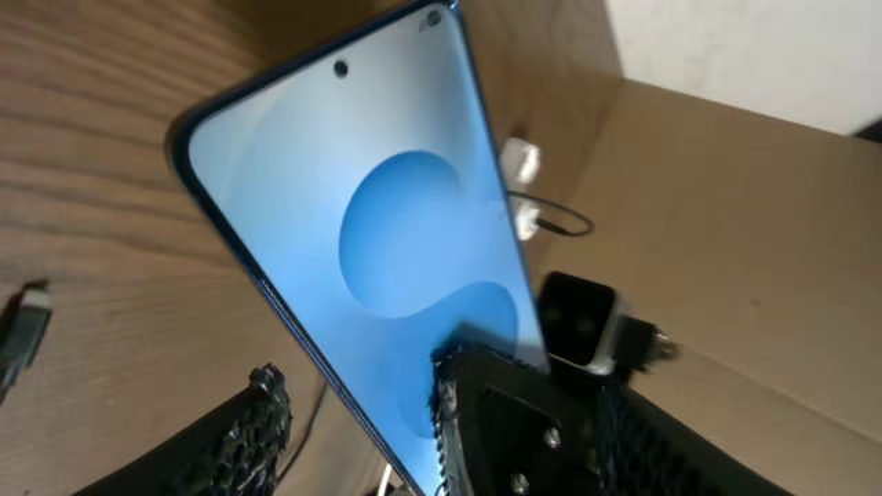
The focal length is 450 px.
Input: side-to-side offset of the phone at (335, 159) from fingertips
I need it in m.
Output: left: 0.023
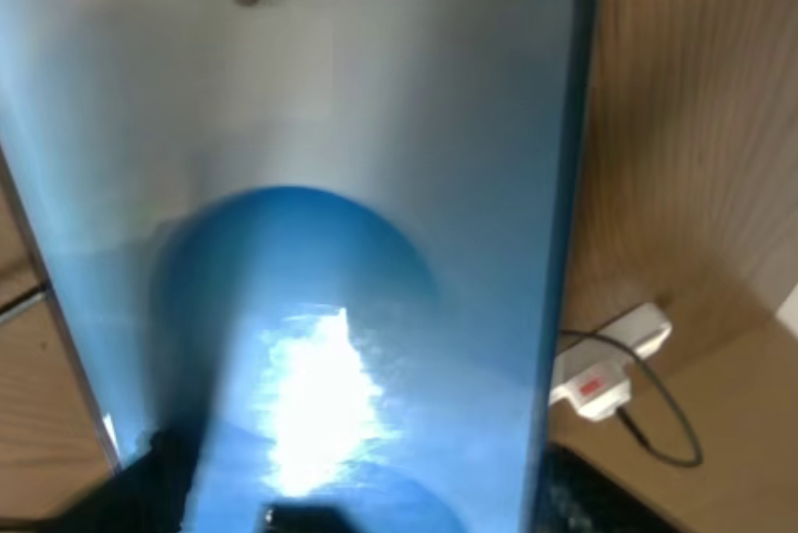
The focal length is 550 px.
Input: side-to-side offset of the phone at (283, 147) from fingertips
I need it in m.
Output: left: 0.010
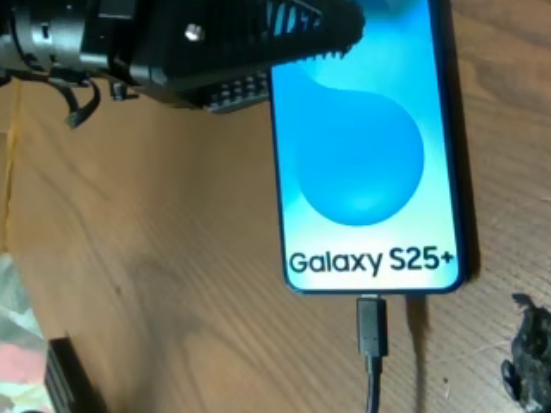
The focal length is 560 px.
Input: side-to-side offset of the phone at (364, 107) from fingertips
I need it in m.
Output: right: 0.063
